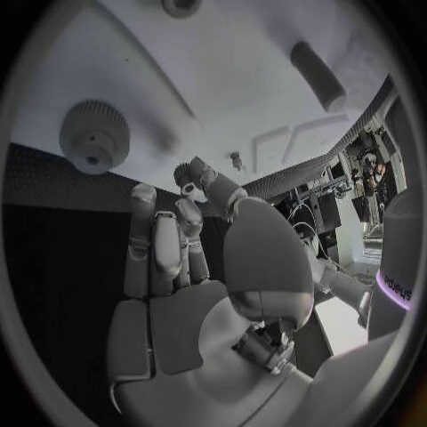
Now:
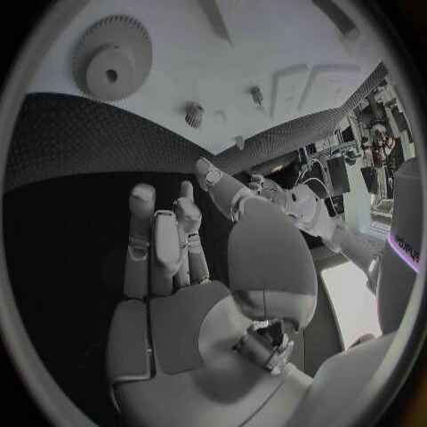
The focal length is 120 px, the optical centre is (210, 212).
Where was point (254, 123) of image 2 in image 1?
[238, 178]
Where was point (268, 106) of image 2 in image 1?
[250, 164]
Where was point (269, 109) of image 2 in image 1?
[252, 167]
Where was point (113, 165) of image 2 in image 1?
[104, 207]
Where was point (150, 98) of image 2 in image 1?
[135, 165]
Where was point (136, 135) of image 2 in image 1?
[124, 189]
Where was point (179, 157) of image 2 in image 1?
[166, 205]
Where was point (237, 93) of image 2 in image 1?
[218, 158]
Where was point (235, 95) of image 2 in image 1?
[215, 160]
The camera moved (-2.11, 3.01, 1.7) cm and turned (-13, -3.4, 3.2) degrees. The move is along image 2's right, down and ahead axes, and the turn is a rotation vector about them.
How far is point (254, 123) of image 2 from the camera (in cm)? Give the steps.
Same point in image 1: (238, 178)
Lens distortion: too large to triangulate
Estimated depth ≈ 21.5 cm
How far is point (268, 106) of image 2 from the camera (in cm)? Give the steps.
Same point in image 1: (250, 164)
Lens distortion: too large to triangulate
Estimated depth ≈ 16.4 cm
